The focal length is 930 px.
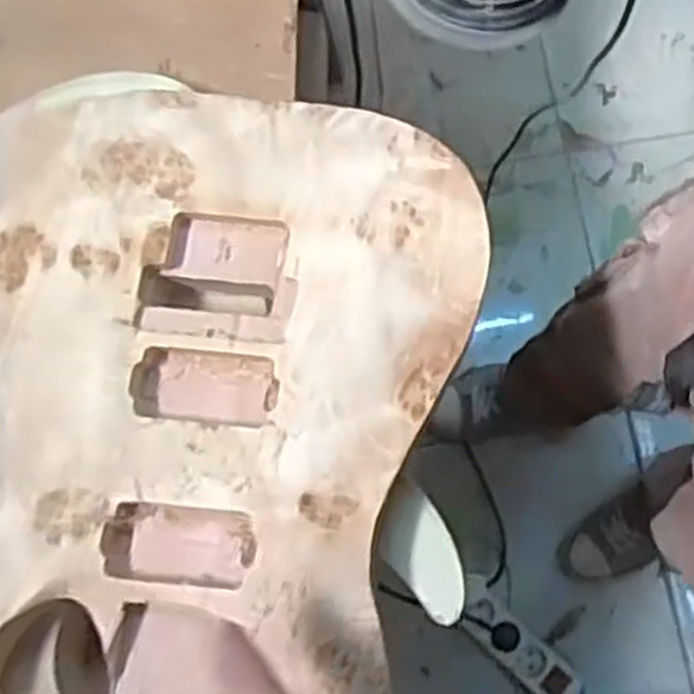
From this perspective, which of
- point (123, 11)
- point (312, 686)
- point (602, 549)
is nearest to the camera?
point (312, 686)

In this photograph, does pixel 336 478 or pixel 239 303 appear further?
pixel 239 303

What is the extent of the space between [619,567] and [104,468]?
2.850 ft

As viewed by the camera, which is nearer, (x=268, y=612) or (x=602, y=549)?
(x=268, y=612)

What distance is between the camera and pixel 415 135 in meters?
0.571

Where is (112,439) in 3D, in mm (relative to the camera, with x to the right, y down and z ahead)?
(-130, 50, 552)

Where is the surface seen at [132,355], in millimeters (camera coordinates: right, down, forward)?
(-122, 3, 560)

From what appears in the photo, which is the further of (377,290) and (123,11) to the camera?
(123,11)

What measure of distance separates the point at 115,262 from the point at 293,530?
189mm

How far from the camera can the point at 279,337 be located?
1.822 ft

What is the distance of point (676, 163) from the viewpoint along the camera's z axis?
1352 millimetres

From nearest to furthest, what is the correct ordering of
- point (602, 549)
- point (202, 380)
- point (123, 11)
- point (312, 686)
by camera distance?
point (312, 686), point (202, 380), point (123, 11), point (602, 549)

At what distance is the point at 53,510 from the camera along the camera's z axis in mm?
549

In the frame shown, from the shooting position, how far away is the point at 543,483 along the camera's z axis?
4.307 ft

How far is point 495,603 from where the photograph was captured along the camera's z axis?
1238 mm

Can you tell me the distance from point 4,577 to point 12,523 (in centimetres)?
2.8

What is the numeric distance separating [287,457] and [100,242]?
170mm

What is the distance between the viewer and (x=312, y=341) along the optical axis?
543mm

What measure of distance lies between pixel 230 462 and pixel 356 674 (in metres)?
0.133

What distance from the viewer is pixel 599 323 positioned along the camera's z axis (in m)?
0.755

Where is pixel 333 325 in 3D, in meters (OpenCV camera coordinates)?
(-0.007, -0.013, 0.545)

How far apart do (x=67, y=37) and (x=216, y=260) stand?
0.249m

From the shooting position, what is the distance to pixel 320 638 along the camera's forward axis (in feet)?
1.723
